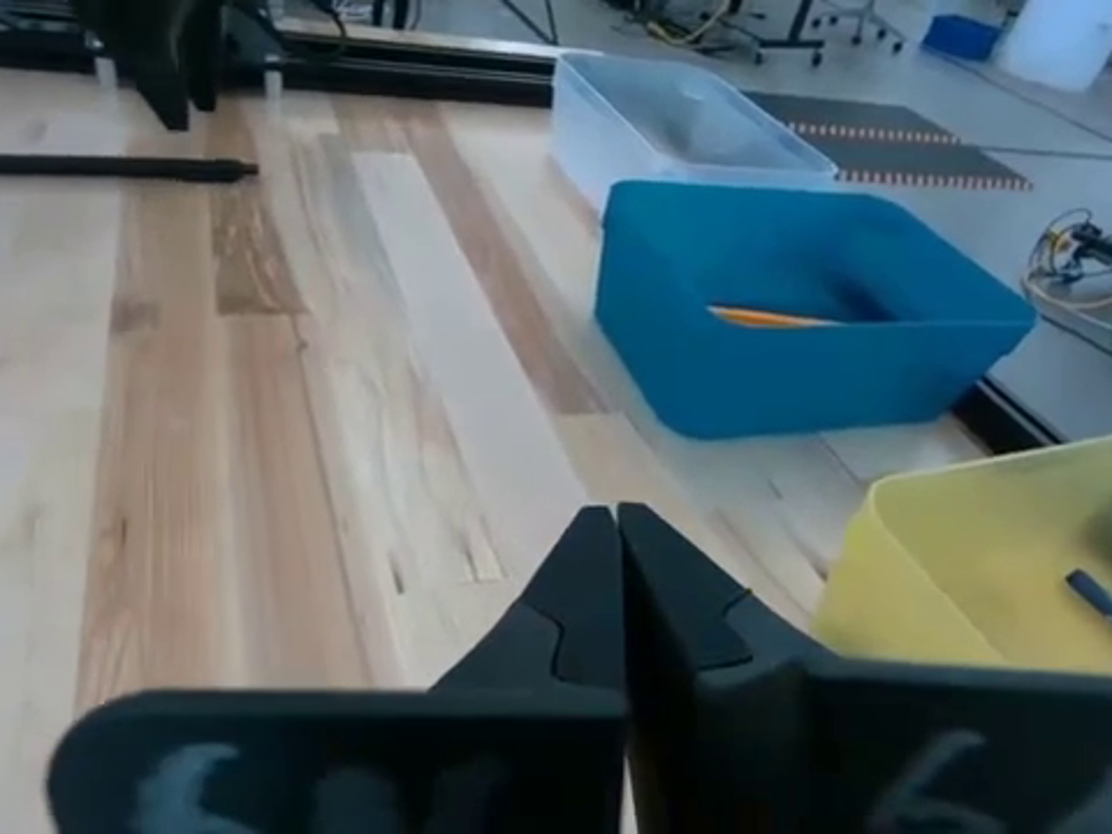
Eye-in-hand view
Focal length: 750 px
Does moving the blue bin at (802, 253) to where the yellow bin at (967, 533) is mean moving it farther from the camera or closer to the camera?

closer

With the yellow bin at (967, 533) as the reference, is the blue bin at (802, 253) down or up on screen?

up

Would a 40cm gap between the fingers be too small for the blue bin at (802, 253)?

no

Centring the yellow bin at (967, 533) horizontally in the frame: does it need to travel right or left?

left

